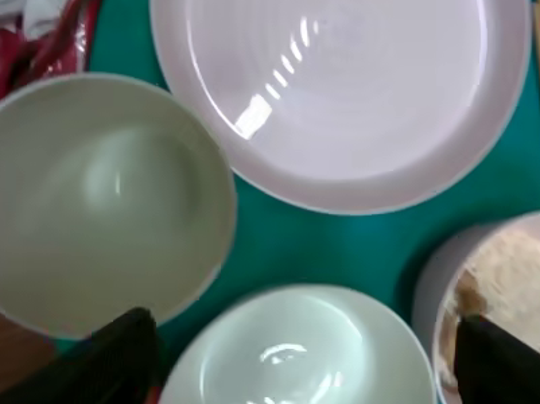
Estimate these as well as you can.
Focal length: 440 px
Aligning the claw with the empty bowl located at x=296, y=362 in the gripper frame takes 0.5 cm to the left and 10.9 cm down.
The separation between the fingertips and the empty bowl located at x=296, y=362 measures 13.9 cm.
